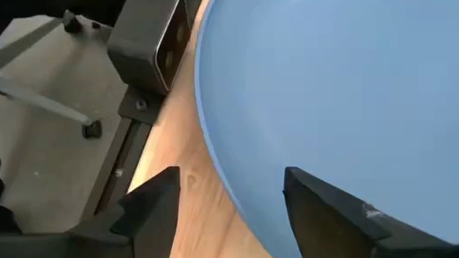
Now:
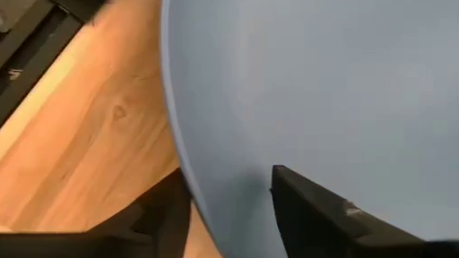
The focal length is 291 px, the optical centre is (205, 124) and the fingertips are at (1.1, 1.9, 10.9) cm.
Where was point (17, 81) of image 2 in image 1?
[122, 176]
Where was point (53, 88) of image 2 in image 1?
[144, 174]
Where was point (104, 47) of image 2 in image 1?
[168, 137]
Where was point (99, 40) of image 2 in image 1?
[164, 134]
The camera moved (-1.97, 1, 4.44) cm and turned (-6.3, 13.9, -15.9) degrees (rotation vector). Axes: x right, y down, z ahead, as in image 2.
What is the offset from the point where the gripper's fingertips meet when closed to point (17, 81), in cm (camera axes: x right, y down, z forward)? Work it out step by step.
Same point in image 1: (122, 176)
Lens distortion: small
With the camera's turn undone = (122, 176) rotated by (6.3, -13.9, 15.9) degrees = (32, 110)
Shift in y = 110 - 81 = 29 px
Pixels from centre = 110 - 124 = -14 px
Depth = (focal length * move down - pixels from centre * move ahead) / shift = (291 * 1 - (-14) * 4.44) / 29 = (291 - (-62.16)) / 29 = 353.16 / 29 = 12.2 cm
Right of the camera = (x - centre x) * depth / focal length = (17 - 205) * 12.2 / 291 = -7.9 cm
Down from the camera = (y - centre y) * depth / focal length = (81 - 124) * 12.2 / 291 = -1.8 cm
From the fingertips = (right, down, depth) - fingertips = (-7.9, -1.8, 12.2) - (1.1, 1.9, 10.9) = (-9.0, -3.7, 1.3) cm
Between the fingers? no
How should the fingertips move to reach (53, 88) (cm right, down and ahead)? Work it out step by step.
Same point in image 1: (144, 174)
Lens distortion: small
With the camera's turn undone = (144, 174) rotated by (6.3, -13.9, 15.9) degrees = (58, 114)
Shift in y = 114 - 88 = 26 px
Pixels from centre = 114 - 124 = -10 px
Depth = (focal length * move down - pixels from centre * move ahead) / shift = (291 * 1 - (-10) * 4.44) / 26 = (291 - (-44.4)) / 26 = 335.4 / 26 = 12.9 cm
Right of the camera = (x - centre x) * depth / focal length = (53 - 205) * 12.9 / 291 = -6.7 cm
Down from the camera = (y - centre y) * depth / focal length = (88 - 124) * 12.9 / 291 = -1.6 cm
From the fingertips = (right, down, depth) - fingertips = (-6.7, -1.6, 12.9) - (1.1, 1.9, 10.9) = (-7.8, -3.5, 2.0) cm
Between the fingers? no
